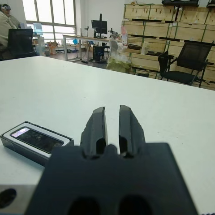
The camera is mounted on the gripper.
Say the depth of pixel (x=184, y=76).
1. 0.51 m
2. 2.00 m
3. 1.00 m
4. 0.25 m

2

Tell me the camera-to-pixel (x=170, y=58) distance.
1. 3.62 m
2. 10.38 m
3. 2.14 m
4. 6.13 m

3

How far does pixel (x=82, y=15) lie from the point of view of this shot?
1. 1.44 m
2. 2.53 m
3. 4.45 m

3

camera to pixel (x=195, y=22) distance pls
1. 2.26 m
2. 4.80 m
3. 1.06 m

1

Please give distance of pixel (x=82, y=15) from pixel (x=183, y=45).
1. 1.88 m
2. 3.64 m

2

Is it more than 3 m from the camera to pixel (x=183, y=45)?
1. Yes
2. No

2

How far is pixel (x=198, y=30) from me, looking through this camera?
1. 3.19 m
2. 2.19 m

2

